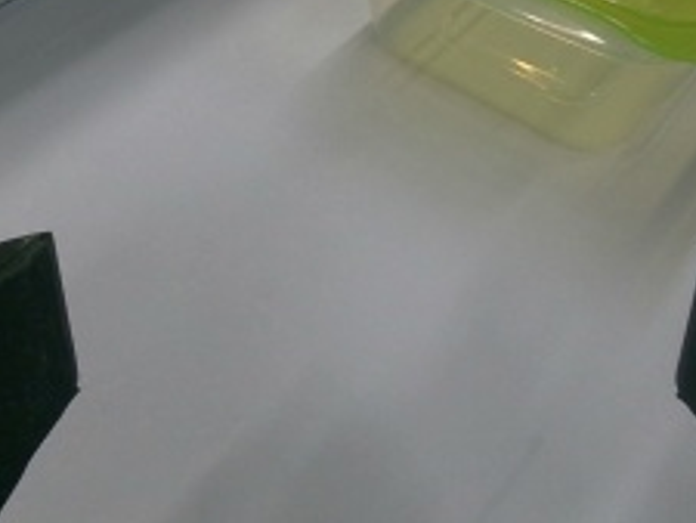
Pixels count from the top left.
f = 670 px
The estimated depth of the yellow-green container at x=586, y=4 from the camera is 14.9 cm.
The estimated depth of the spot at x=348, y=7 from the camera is 21.8 cm.
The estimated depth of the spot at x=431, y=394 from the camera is 14.8 cm.
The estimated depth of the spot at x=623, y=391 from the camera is 14.9 cm.
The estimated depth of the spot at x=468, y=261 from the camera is 16.7 cm.
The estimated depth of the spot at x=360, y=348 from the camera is 15.4 cm.
